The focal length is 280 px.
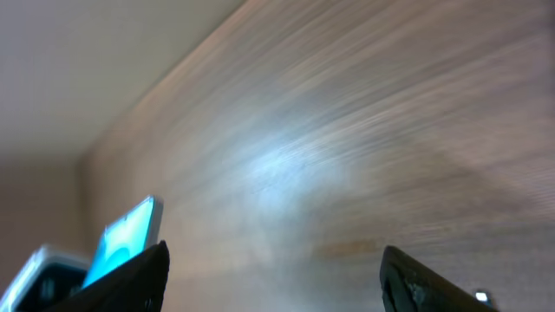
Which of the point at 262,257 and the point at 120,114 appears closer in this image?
the point at 262,257

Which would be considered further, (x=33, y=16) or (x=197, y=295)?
(x=197, y=295)

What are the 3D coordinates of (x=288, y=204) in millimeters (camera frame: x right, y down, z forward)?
(19, 67, 386)

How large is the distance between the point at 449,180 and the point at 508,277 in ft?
0.310

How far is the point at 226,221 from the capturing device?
45.8cm

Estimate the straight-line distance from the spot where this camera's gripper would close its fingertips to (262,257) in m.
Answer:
0.340

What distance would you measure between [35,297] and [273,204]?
26.8 centimetres

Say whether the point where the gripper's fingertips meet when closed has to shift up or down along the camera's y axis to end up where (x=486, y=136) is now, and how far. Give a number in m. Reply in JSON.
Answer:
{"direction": "up", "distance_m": 0.052}

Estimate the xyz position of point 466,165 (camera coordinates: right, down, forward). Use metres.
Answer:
(0.182, 0.010, 0.265)

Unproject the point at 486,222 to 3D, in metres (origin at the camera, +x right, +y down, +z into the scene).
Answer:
(0.194, 0.061, 0.255)

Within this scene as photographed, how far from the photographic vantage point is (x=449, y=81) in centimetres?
27.2

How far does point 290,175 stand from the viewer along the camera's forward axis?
0.384m

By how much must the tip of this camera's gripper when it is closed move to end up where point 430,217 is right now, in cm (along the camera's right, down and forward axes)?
(15.8, 2.8, 18.8)

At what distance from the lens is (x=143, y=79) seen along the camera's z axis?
22.56 inches

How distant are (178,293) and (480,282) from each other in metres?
0.493

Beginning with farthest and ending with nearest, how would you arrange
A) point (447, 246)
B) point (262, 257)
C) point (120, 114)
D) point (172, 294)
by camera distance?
point (120, 114)
point (172, 294)
point (262, 257)
point (447, 246)

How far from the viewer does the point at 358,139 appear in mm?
327

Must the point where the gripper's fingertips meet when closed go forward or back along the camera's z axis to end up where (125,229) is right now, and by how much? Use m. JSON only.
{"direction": "forward", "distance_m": 0.091}

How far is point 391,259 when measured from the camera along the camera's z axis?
0.285ft

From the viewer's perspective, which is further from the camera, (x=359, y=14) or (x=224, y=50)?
(x=224, y=50)

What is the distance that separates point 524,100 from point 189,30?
462 mm

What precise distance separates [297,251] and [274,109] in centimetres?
19.8

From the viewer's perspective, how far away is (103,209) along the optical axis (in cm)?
74.3

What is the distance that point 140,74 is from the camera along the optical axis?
1.834 feet

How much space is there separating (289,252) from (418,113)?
23.8cm

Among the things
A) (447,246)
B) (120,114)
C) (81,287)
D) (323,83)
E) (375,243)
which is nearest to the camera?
(81,287)

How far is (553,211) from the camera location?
0.229 m
